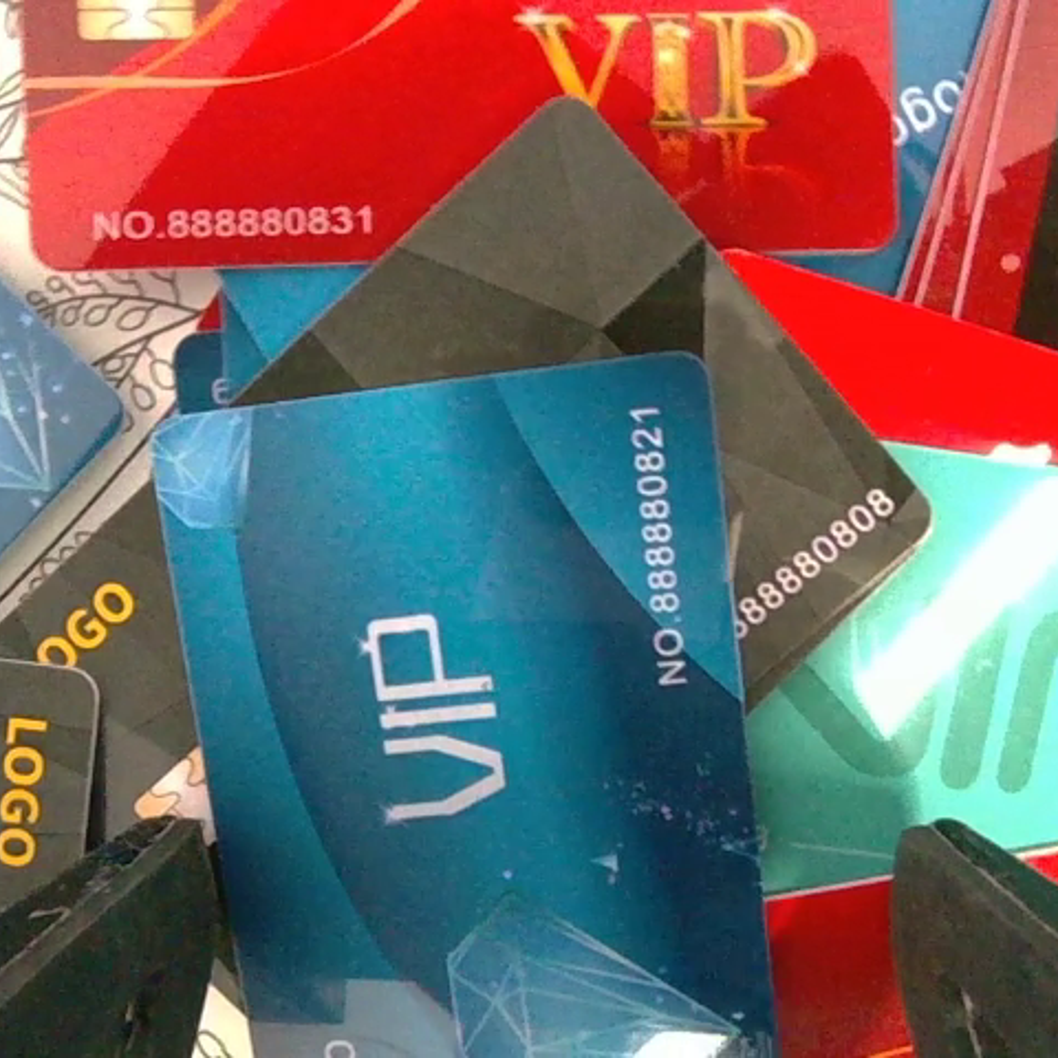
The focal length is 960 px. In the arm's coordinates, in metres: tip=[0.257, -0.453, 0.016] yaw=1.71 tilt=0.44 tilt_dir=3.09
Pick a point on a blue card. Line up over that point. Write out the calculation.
Blue card: pixel (448, 538)
Spot straight below the gripper: (558, 871)
Error right in the image ≈ -0.009 m
Error up in the image ≈ 0.034 m
Image right, in the arm's axes = (cos(yaw), sin(yaw)) = (cos(1.71), sin(1.71)) = (-0.139, 0.990)
Image up, in the arm's axes = (-sin(yaw), cos(yaw)) = (-0.990, -0.139)
Move = error right · image right + error up · image up = -0.009 · (-0.139, 0.990) + 0.034 · (-0.990, -0.139) = (-0.032, -0.014) m
Target = tip + move = (0.257, -0.453) + (-0.032, -0.014) = (0.225, -0.467) m
Length of the move = √((-0.032)² + (-0.014)²) = 0.035 m
Lined up before moving (within 0.02 m)? 0.035 ≥ 0.02, so no
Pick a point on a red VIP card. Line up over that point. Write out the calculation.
Red VIP card: pixel (258, 131)
Spot straight below the gripper: (558, 871)
Error right in the image ≈ -0.028 m
Error up in the image ≈ 0.074 m
Image right, in the arm's axes = (cos(yaw), sin(yaw)) = (cos(1.71), sin(1.71)) = (-0.139, 0.990)
Image up, in the arm's axes = (-sin(yaw), cos(yaw)) = (-0.990, -0.139)
Move = error right · image right + error up · image up = -0.028 · (-0.139, 0.990) + 0.074 · (-0.990, -0.139) = (-0.069, -0.038) m
Target = tip + move = (0.257, -0.453) + (-0.069, -0.038) = (0.188, -0.491) m
Length of the move = √((-0.069)² + (-0.038)²) = 0.079 m
Lined up before moving (within 0.02 m)? 0.079 ≥ 0.02, so no
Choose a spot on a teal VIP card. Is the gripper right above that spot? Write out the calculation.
Teal VIP card: pixel (1019, 699)
Spot straight below the gripper: (558, 871)
Error right in the image ≈ 0.048 m
Error up in the image ≈ 0.017 m
Image right, in the arm's axes = (cos(yaw), sin(yaw)) = (cos(1.71), sin(1.71)) = (-0.139, 0.990)
Image up, in the arm's axes = (-sin(yaw), cos(yaw)) = (-0.990, -0.139)
Move = error right · image right + error up · image up = 0.048 · (-0.139, 0.990) + 0.017 · (-0.990, -0.139) = (-0.024, 0.045) m
Target = tip + move = (0.257, -0.453) + (-0.024, 0.045) = (0.233, -0.408) m
Length of the move = √((-0.024)² + 0.045²) = 0.051 m
Lined up (within 0.02 m)? 0.051 ≥ 0.02, so no
